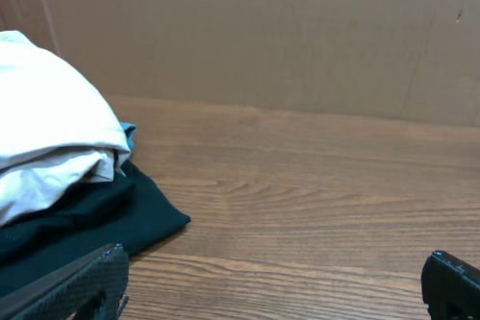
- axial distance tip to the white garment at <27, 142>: 14 centimetres
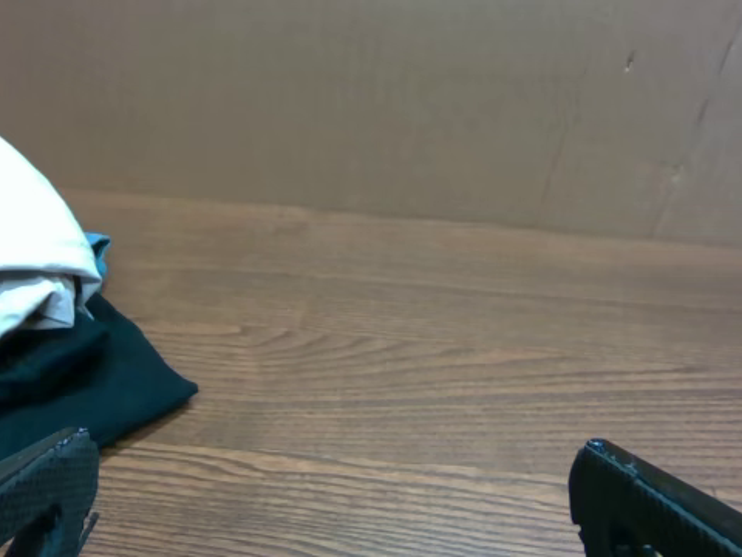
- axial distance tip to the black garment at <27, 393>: 14 centimetres
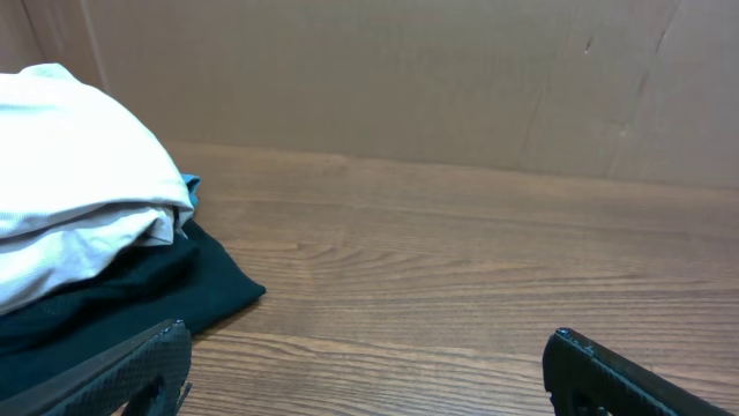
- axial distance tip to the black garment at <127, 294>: 13 centimetres
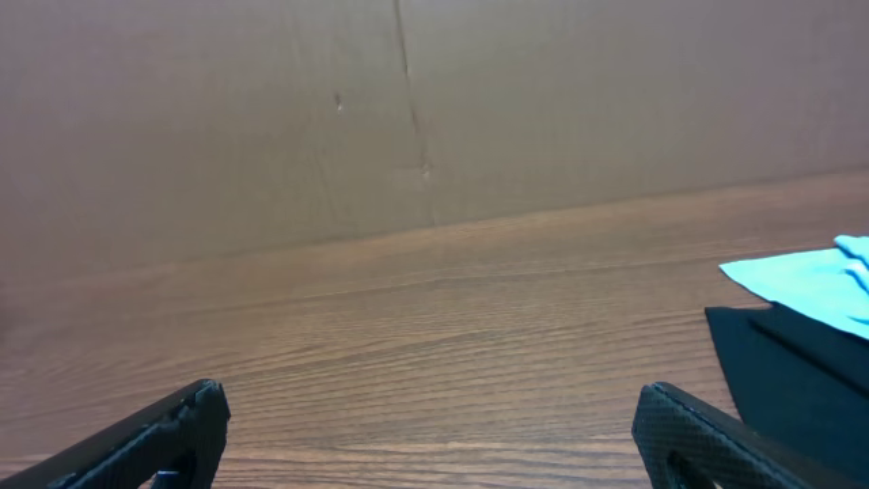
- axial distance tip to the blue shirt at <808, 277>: 26 centimetres
